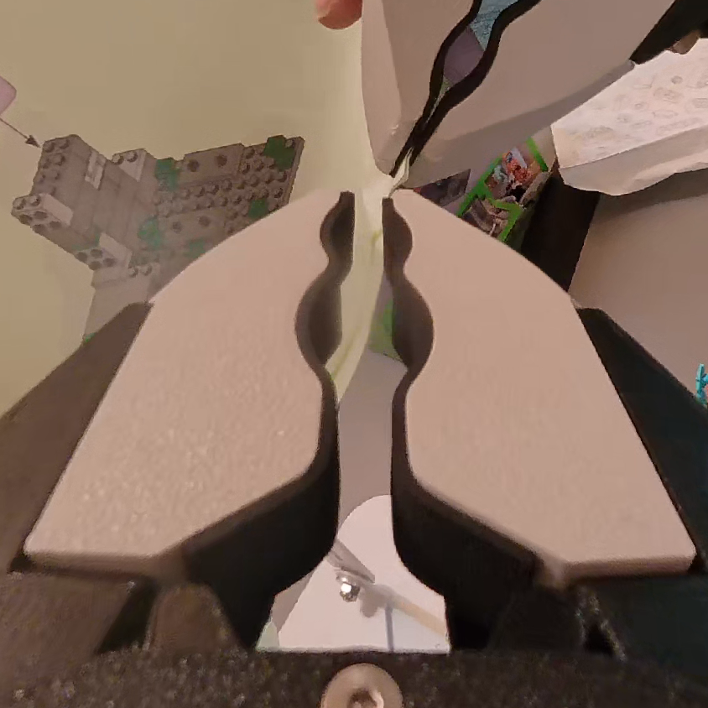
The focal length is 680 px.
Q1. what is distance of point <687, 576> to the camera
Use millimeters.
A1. 66 millimeters.

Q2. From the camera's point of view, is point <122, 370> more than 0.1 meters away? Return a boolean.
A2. False

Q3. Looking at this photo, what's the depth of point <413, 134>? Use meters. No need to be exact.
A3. 0.14 meters.

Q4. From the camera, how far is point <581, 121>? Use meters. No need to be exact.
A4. 0.51 meters.

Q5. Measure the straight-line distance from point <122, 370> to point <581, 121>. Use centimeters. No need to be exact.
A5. 51 centimeters.

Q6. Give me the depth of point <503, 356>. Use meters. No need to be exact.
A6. 0.09 meters.

